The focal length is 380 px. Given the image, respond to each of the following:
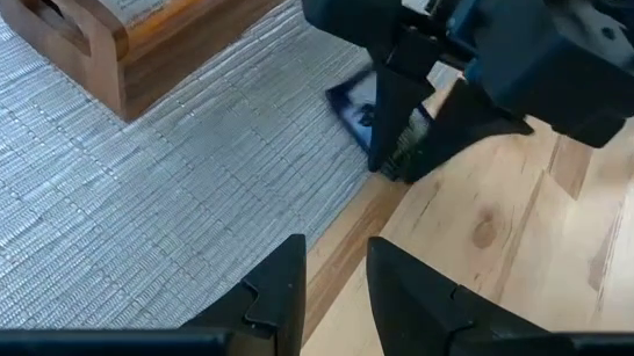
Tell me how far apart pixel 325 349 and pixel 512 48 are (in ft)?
0.54

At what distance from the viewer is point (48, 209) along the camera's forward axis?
16.5 centimetres

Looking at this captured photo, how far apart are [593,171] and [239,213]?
337mm

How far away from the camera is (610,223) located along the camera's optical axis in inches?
13.12

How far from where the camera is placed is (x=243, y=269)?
0.624 ft

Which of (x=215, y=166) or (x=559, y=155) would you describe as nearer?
(x=215, y=166)

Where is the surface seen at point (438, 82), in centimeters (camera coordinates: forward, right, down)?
(30.1, 9.6, -7.5)

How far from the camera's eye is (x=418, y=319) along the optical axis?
0.232 feet

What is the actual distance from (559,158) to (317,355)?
0.28m

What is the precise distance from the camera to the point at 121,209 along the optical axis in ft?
0.58

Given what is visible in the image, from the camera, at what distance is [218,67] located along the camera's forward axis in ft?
0.75

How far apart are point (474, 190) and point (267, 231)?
163 mm

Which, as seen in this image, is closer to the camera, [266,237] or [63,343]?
[63,343]

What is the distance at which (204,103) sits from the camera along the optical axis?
8.50 inches

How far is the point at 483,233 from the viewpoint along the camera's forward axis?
0.27 meters

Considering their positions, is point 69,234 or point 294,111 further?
point 294,111

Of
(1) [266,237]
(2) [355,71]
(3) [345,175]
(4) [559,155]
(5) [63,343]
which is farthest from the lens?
(4) [559,155]

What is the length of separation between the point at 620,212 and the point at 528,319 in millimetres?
173

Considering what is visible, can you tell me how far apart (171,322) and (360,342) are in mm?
99

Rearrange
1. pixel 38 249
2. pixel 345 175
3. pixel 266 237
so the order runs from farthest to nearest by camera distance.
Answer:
pixel 345 175 > pixel 266 237 > pixel 38 249

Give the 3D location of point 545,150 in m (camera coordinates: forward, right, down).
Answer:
(0.333, 0.200, -0.024)

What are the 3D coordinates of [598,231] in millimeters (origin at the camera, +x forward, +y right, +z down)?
(322, 241, 46)

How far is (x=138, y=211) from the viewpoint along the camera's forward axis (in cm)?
18.0
